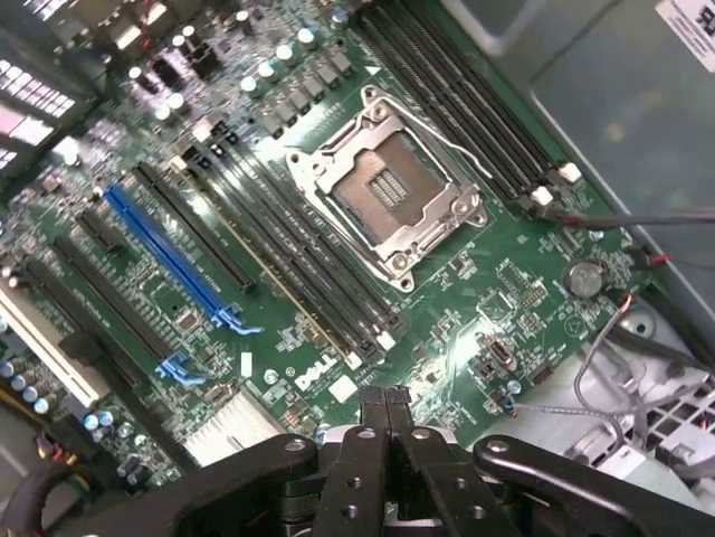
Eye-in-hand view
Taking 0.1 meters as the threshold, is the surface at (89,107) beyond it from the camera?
yes

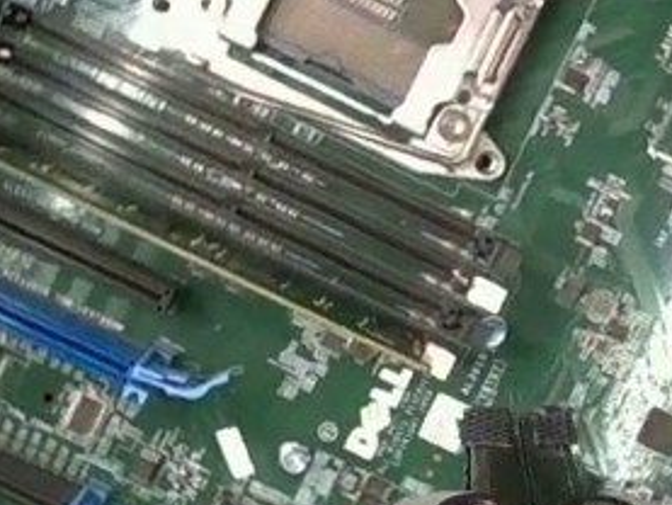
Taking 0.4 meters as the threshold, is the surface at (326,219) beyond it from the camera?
no

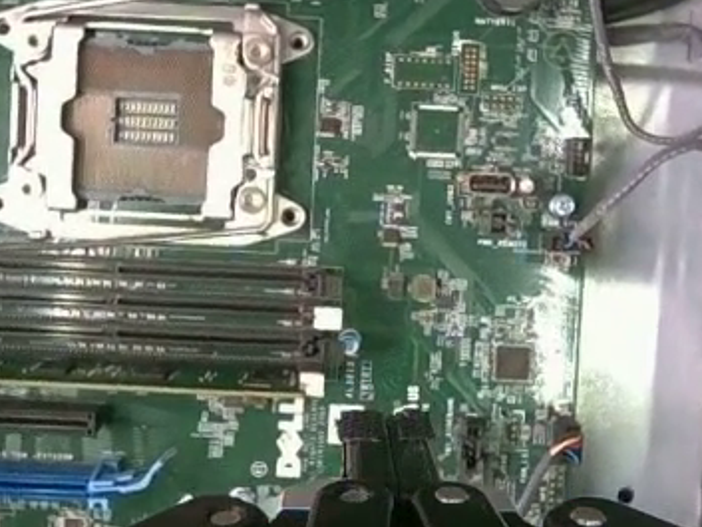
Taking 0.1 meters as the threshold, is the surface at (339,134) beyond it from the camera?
yes

